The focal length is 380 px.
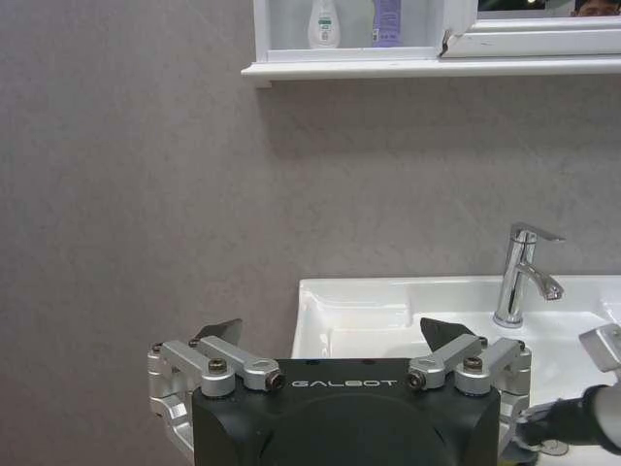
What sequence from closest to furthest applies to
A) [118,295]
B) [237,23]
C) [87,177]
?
1. [237,23]
2. [87,177]
3. [118,295]

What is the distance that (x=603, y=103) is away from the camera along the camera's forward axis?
2.241ft

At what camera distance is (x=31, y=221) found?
0.76 m

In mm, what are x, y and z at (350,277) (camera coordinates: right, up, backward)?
(79, -81, -778)

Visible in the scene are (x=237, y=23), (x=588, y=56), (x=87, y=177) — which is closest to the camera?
(x=588, y=56)

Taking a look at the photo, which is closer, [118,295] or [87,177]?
[87,177]

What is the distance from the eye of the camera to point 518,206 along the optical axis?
73.5 centimetres

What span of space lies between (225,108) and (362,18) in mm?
285

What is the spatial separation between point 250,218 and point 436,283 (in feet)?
1.27

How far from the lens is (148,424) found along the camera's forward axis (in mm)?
892

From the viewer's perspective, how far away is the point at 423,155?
0.71m

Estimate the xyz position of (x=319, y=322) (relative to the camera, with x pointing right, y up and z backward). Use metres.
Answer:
(0.014, -0.155, -0.697)

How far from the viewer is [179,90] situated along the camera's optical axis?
69.1 centimetres

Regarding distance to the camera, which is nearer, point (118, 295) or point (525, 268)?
point (525, 268)

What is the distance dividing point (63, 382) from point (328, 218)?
713mm

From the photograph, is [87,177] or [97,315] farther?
[97,315]

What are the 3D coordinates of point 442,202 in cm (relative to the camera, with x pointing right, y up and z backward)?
(25.2, 6.7, -73.5)

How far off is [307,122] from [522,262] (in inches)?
17.95

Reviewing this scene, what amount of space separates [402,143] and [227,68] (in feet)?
1.12

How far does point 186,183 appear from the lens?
73.5 cm

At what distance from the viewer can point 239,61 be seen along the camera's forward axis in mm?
675

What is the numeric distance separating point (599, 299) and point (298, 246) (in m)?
0.60

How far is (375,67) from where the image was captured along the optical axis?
1.840 feet
